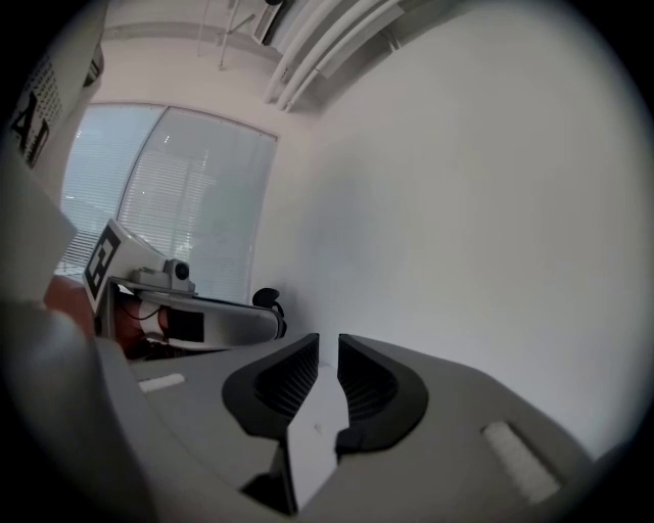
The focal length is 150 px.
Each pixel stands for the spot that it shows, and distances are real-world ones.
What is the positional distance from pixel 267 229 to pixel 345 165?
0.760 m

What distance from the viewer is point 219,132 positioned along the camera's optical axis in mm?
893

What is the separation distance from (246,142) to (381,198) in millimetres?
1263

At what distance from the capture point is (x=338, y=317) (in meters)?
0.672

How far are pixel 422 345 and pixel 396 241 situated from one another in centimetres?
32.9

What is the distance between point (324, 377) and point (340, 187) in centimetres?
92.4

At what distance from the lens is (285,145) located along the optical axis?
4.004ft

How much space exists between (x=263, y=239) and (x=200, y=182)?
25.77 inches

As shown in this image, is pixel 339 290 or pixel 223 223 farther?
pixel 223 223

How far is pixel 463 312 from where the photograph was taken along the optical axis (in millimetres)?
295

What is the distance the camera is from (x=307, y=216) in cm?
106.0

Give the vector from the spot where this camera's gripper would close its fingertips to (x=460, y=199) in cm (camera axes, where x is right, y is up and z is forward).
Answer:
(36.0, 21.2, 21.8)

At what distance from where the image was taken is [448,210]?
1.160 ft

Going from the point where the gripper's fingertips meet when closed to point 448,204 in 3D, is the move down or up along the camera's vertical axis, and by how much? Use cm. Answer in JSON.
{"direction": "up", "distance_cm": 20.4}

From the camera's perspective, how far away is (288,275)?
1173mm

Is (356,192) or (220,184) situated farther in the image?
(220,184)

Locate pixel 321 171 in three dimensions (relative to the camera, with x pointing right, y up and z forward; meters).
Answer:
(-0.049, 0.609, 0.985)

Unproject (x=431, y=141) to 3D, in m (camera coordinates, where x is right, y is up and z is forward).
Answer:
(0.344, 0.392, 0.383)

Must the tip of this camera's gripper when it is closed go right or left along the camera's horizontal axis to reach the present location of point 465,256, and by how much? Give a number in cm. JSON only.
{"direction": "right", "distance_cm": 34.7}

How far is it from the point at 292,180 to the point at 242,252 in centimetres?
76.2

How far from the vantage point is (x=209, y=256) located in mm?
951

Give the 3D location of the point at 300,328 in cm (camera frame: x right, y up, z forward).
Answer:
(-17.8, -45.1, 94.4)

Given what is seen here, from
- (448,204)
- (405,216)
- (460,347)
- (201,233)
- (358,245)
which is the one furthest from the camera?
(201,233)

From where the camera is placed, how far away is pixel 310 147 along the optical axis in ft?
4.012

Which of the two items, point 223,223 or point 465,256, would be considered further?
point 223,223

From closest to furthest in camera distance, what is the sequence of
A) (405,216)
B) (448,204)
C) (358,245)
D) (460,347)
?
(460,347) < (448,204) < (405,216) < (358,245)

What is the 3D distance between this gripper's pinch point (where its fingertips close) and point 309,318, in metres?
0.836
